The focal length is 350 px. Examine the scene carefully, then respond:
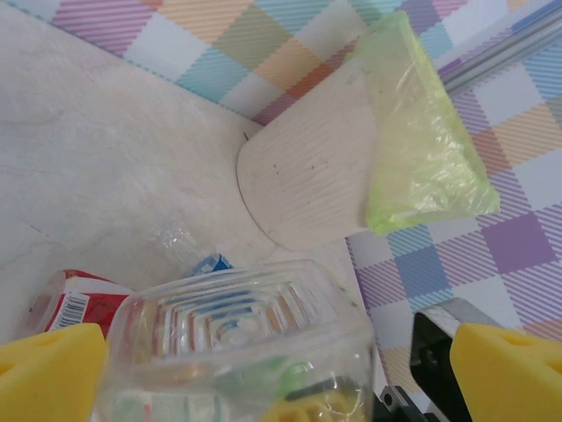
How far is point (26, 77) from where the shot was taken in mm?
350

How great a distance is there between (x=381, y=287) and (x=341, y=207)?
0.35 metres

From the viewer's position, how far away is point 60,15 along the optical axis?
40.4 centimetres

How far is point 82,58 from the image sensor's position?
411 millimetres

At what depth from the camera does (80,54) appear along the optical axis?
0.41 meters

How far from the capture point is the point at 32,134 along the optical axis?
13.06 inches

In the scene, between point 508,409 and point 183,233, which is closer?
point 508,409

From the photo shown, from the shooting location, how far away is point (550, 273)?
1.861 ft

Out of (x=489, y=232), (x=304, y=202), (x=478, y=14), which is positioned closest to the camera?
(x=304, y=202)

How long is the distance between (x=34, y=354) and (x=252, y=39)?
51.4 cm

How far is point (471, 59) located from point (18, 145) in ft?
2.41

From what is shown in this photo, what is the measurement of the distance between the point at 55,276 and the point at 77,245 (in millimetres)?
63

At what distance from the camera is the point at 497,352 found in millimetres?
75

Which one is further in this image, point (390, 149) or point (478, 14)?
point (478, 14)

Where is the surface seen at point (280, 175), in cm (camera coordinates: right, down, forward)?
(0.7, -5.2, 49.1)

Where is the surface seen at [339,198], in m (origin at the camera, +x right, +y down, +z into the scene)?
(0.084, -0.018, 0.458)

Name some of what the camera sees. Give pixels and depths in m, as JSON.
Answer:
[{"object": "bin", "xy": [351, 149], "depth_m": 0.420}]

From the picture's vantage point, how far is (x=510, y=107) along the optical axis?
2.078 feet
